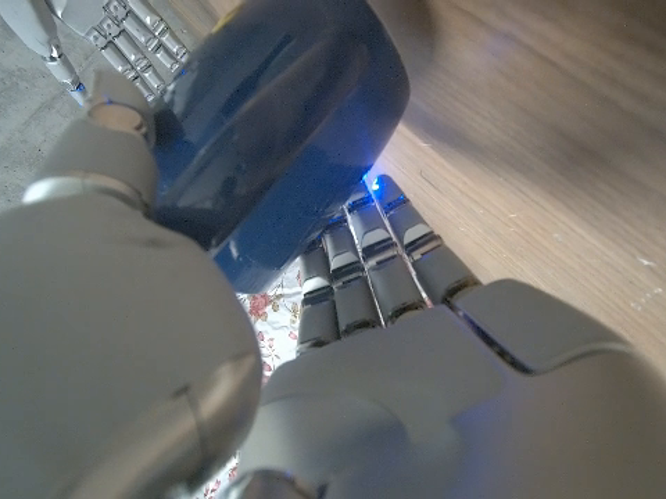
Could you work out the distance between the point at (654, 71) and the point at (551, 182)?
A) 25.5 centimeters
B) 12.5 centimeters
C) 52.0 centimeters
D) 6.1 centimeters
D

In this picture, how far from the camera is the point at (607, 196)?
A) 11.2 centimeters
B) 19.4 centimeters
A

Check which of the point at (539, 50) and the point at (10, 54) is farther from the camera.
A) the point at (539, 50)
B) the point at (10, 54)
B

Compute the depth of the point at (100, 24) in camera coordinates.
A) 79.4 centimeters
B) 347.0 centimeters
C) 166.0 centimeters
D) 38.0 centimeters
D

What's the distance from my viewpoint to the point at (654, 71)?
A) 15.6 centimeters
B) 7.5 centimeters
B

